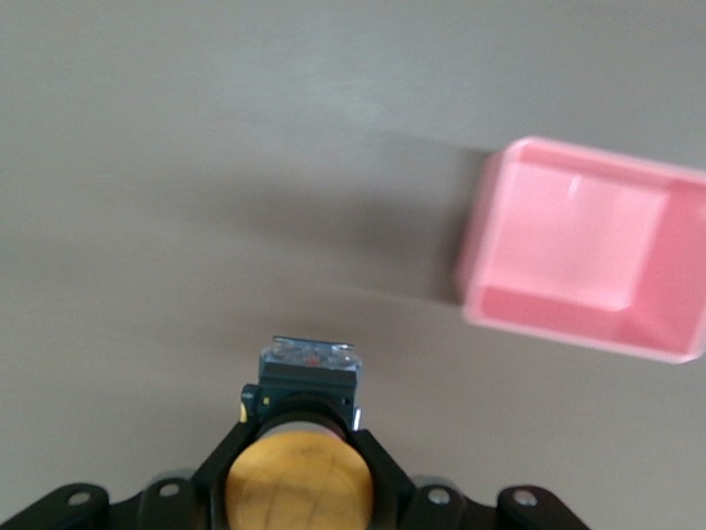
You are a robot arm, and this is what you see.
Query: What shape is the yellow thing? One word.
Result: round
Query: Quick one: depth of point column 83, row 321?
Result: 14.3 in
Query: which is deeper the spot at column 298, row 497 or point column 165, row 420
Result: point column 165, row 420
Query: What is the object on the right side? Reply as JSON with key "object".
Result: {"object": "pink bin"}
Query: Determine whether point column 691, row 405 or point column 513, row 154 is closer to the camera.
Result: point column 513, row 154
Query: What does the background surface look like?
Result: plain, smooth grey surface
